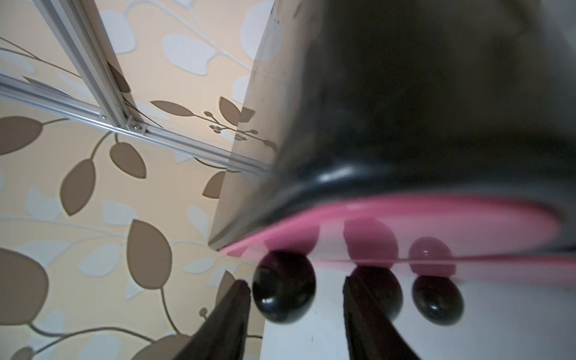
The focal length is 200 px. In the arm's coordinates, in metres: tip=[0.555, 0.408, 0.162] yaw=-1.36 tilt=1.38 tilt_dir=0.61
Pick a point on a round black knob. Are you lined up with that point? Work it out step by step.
Round black knob: at (285, 279)
Spot straight below the gripper: (388, 302)
Gap right in the picture ≈ 0.009 m, ignoring height (the point only appears left of the landing spot because of the viewpoint)
Gap up in the picture ≈ 0.002 m
Picture right, in the arm's axes = (cos(yaw), sin(yaw)) = (cos(-1.36), sin(-1.36)) = (0.209, -0.978)
Picture up, in the arm's axes = (-sin(yaw), cos(yaw)) = (0.978, 0.209)
Move = gap right × picture right + gap up × picture up = 0.009 × (0.209, -0.978) + 0.002 × (0.978, 0.209) = (0.004, -0.008) m
Goal = tip + move = (0.555, 0.408) + (0.004, -0.008) = (0.559, 0.400) m
Distance to move = √(0.004² + (-0.008)²) = 0.009 m
Lined up (within 0.02 m)? 0.009 < 0.02, so yes
